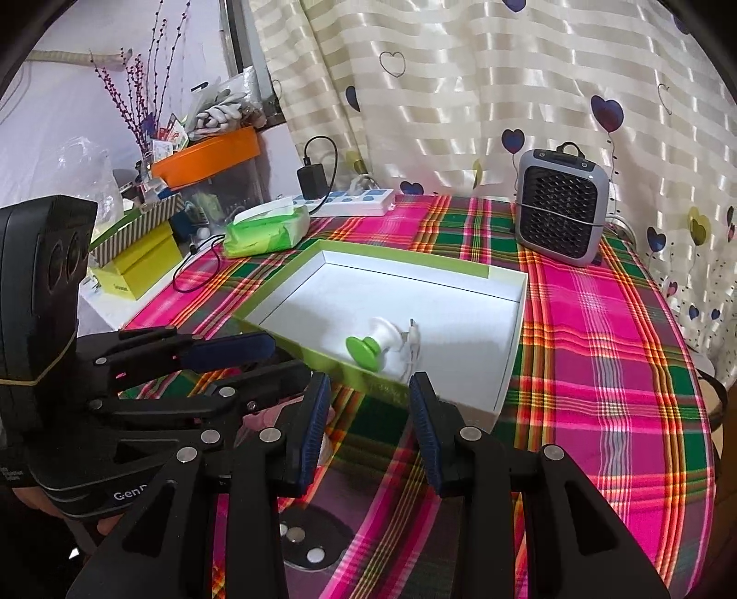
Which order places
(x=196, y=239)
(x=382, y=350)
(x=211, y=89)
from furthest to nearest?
(x=196, y=239) > (x=211, y=89) > (x=382, y=350)

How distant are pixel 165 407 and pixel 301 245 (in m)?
0.362

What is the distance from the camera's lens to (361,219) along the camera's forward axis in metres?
0.462

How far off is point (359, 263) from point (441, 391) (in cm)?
18.4

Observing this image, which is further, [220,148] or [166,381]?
[220,148]

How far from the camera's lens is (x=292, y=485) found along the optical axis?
0.065m

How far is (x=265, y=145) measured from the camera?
579 millimetres

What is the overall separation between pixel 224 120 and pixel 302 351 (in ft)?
1.714

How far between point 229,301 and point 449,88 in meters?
0.482

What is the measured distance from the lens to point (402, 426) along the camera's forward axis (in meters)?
0.181

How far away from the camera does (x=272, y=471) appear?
67 mm

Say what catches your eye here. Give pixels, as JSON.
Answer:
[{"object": "small cable", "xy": [412, 343]}]

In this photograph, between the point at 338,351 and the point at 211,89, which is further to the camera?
the point at 211,89

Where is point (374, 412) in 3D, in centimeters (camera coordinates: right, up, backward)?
(0.5, -7.4, -19.4)

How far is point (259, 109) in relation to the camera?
1.640 ft

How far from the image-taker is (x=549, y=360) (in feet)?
0.645

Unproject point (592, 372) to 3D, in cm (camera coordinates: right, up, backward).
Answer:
(18.7, -5.3, -17.6)

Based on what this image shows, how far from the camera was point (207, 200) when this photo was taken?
515 millimetres
